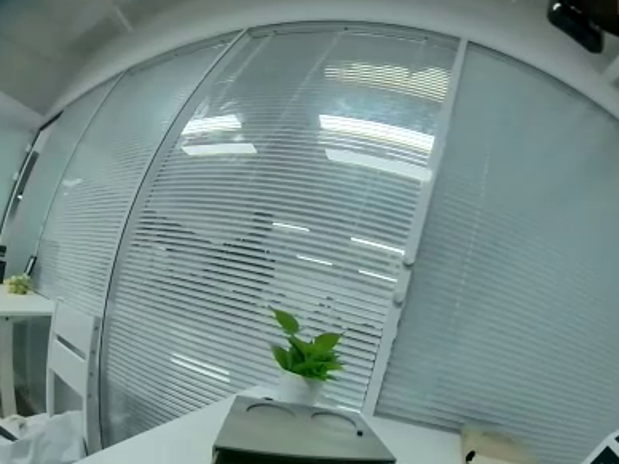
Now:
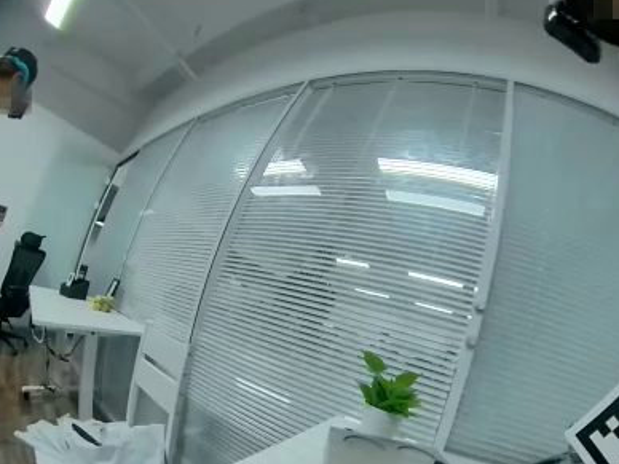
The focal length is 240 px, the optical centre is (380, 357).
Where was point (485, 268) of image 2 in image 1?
[415, 226]
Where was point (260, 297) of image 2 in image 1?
[187, 268]
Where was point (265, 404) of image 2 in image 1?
[191, 380]
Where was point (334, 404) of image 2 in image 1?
[261, 376]
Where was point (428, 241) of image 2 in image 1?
[360, 200]
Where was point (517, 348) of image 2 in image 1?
[451, 312]
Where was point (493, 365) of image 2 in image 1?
[426, 330]
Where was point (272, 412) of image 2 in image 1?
[198, 388]
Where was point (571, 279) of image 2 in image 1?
[509, 244]
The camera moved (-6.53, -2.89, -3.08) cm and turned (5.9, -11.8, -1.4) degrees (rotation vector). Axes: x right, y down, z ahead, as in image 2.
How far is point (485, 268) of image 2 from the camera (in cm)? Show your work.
Same point in image 1: (415, 226)
Lens distortion: too large to triangulate
Depth by eye ~ 66.9 cm
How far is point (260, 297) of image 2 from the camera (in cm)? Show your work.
Same point in image 1: (187, 268)
Lens distortion: too large to triangulate
Depth by eye ~ 84.4 cm
